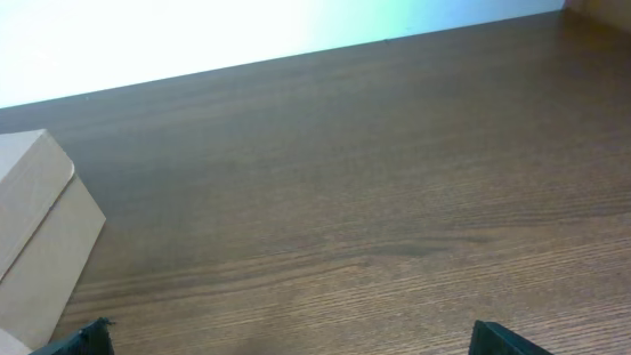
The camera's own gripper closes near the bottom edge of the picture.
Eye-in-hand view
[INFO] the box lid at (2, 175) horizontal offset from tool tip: left by 19 cm
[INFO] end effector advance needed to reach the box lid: 15 cm
